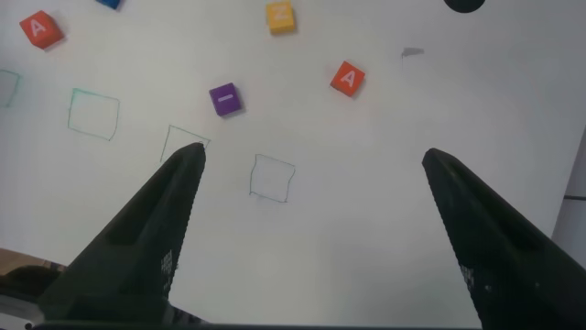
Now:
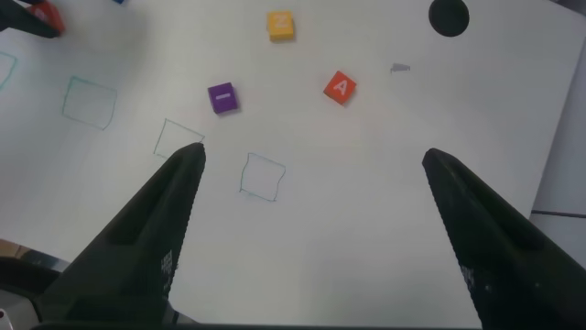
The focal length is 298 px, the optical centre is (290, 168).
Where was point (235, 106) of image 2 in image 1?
[239, 107]
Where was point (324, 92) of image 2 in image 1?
[331, 84]
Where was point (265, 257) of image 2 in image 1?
[279, 259]
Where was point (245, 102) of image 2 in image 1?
[249, 101]
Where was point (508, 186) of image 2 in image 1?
[536, 172]
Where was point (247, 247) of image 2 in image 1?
[260, 250]
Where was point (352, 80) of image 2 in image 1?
[360, 69]
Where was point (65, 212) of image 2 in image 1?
[79, 224]
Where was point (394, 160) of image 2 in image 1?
[409, 152]
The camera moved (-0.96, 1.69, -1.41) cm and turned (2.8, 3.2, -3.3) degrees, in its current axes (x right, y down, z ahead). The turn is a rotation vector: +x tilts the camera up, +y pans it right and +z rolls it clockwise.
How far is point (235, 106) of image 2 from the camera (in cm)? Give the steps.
In image 1: (239, 107)
Lens distortion: small
With the camera's turn undone = (239, 107) rotated by (-2.8, -3.2, 3.3) degrees = (225, 118)
Disparity in y = 118 − 106 = 12 px
Pixels from centre = 118 − 168 = -50 px
Depth = (focal length × move down − pixels from centre × move ahead) ÷ disparity = (298 × 1.69 − (-50) × (-1.41)) ÷ 12 = (503.62 − 70.5) ÷ 12 = 433.12 ÷ 12 = 36.1 cm
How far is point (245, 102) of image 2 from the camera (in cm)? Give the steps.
In image 1: (249, 101)
Lens distortion: small
With the camera's turn undone = (249, 101) rotated by (-2.8, -3.2, 3.3) degrees = (236, 113)
Disparity in y = 113 − 102 = 11 px
Pixels from centre = 113 − 168 = -55 px
Depth = (focal length × move down − pixels from centre × move ahead) ÷ disparity = (298 × 1.69 − (-55) × (-1.41)) ÷ 11 = (503.62 − 77.55) ÷ 11 = 426.07 ÷ 11 = 38.7 cm
